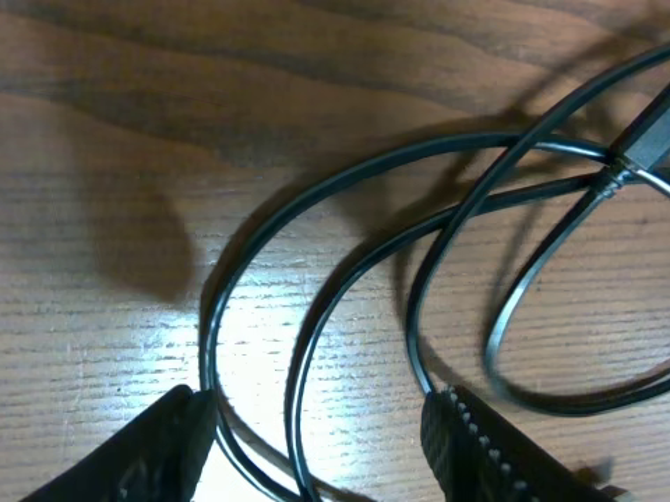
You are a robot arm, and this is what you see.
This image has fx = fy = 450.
Camera-wise, point 207,169 or point 374,400, which is closer?
Answer: Point 207,169
Which is closer to the camera if you compare point 359,407 and point 303,198?
Answer: Point 303,198
Tell me the distance from the viewpoint to point 194,276. Give it in cm.
Answer: Around 11.1 cm
